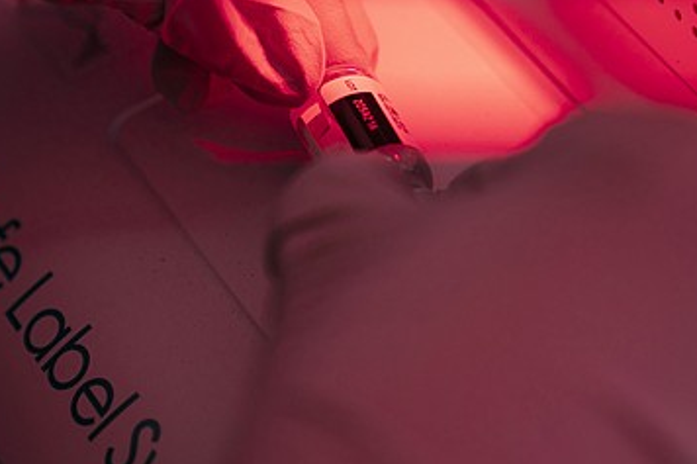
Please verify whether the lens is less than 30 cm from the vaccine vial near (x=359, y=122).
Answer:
no
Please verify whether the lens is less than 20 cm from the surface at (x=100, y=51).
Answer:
no
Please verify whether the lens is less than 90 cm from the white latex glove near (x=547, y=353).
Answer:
yes
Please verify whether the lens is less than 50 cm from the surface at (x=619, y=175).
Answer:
yes
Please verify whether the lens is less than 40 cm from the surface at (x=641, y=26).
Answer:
no
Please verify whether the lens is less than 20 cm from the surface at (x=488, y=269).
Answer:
no
